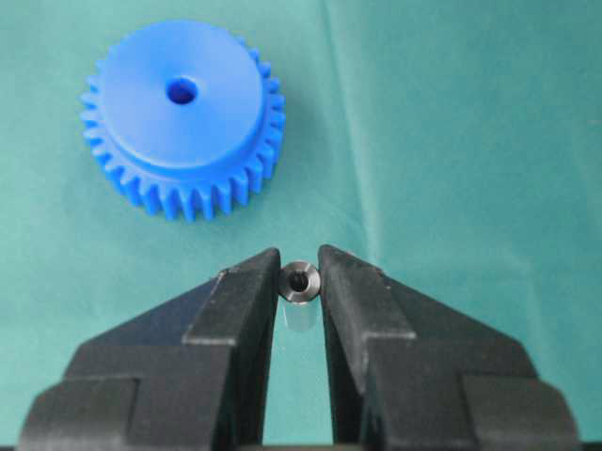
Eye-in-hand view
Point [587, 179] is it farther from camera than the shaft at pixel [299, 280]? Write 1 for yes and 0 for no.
1

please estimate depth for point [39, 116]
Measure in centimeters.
26.7 cm

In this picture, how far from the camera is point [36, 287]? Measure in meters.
0.248 m

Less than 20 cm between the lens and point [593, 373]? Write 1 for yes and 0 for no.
0

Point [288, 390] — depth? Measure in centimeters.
24.9 cm

